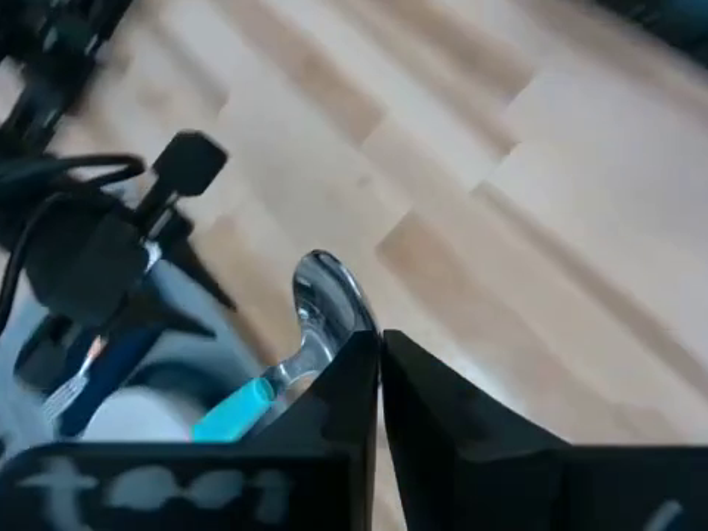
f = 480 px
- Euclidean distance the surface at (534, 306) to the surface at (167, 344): 14.0 inches
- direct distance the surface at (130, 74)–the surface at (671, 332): 22.6 inches
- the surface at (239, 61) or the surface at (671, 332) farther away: The surface at (239, 61)
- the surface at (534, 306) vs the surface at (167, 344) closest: The surface at (534, 306)
